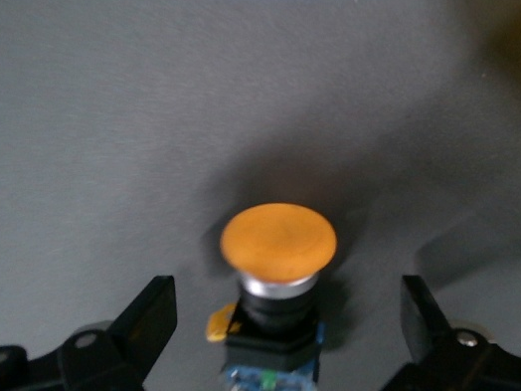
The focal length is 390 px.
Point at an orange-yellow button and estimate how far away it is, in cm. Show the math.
Location: (275, 242)
Endpoints: (221, 242), (335, 242)
Span in pixels = 335 − 221 = 114 px
True span ≈ 3.9 cm
Distance = focal length × true span ÷ span in pixels = 390 × 3.9 ÷ 114 = 13.3 cm
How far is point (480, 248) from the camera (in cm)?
14.9
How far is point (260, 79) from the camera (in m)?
0.134
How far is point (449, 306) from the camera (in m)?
0.158
